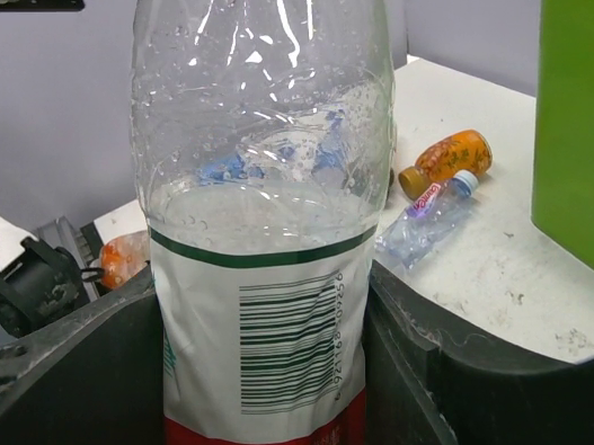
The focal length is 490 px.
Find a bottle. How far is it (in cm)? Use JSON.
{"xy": [459, 153], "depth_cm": 63.3}
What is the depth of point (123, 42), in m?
0.728
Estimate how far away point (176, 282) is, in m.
0.088
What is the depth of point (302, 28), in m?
0.086
